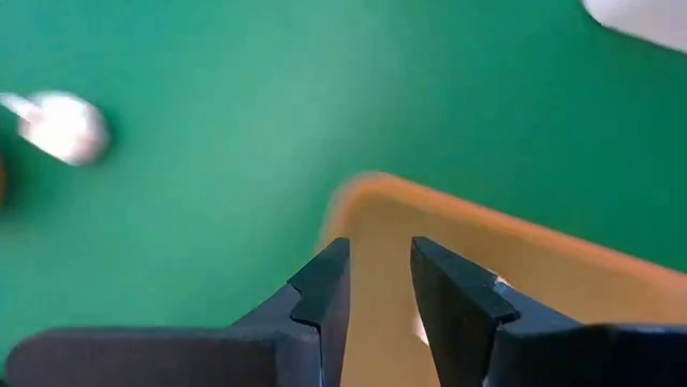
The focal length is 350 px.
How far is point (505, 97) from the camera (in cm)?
22.0
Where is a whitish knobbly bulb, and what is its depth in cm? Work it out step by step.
Pixel: (60, 119)
Edges: (39, 148), (66, 94)
Span in pixels = √((66 − 39)² + (148 − 94)²) = 60 px
Actual span ≈ 3.3 cm
Depth = focal length × actual span / span in pixels = 350 × 3.3 / 60 = 19.2 cm
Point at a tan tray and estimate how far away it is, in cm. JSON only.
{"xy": [597, 284], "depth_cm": 22.7}
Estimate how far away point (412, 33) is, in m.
0.216
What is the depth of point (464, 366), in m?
0.068
